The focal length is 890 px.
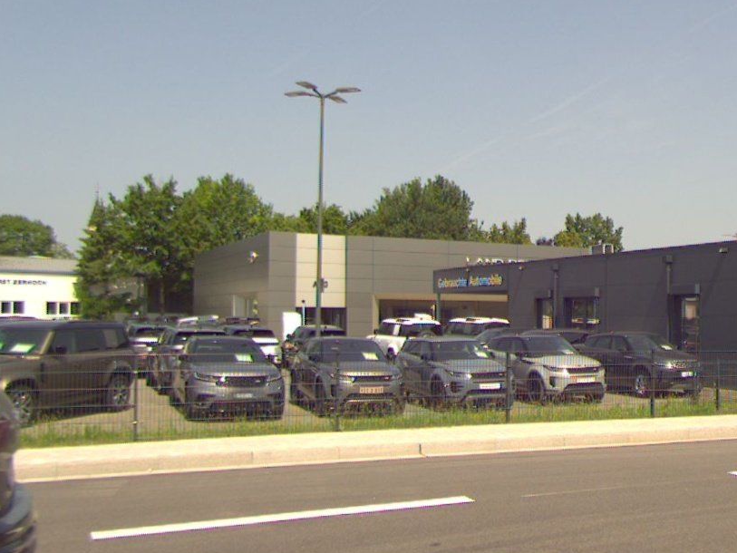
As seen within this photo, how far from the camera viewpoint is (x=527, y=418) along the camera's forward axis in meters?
12.7

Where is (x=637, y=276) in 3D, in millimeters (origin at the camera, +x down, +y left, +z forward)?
(-3, -8767, 28111)

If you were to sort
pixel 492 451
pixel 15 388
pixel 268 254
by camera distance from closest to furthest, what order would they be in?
pixel 15 388, pixel 492 451, pixel 268 254

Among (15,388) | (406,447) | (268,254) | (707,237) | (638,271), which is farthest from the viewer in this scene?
(268,254)

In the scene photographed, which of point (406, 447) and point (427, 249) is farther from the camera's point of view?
point (427, 249)

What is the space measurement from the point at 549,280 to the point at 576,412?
20.2 metres

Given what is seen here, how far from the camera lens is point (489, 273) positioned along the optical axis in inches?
1501

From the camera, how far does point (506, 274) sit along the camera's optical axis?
3657 centimetres

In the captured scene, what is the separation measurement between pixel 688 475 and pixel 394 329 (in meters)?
24.1

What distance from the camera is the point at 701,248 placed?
25.4 metres

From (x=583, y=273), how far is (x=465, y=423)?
20.1 m

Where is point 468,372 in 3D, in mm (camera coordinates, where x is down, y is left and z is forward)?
(2081, -2295, 20233)

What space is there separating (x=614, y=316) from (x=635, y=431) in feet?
58.8

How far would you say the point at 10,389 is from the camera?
3625mm

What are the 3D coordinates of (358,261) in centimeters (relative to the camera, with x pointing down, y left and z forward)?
(-85, 37, 5323)

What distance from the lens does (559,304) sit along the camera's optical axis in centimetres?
3270

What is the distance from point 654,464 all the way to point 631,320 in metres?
20.4

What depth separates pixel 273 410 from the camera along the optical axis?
3985 mm

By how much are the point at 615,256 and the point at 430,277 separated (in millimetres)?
15651

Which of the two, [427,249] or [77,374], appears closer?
[77,374]

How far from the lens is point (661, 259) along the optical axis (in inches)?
1059

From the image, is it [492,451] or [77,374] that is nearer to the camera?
[77,374]

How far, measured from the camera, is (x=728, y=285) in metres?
24.2
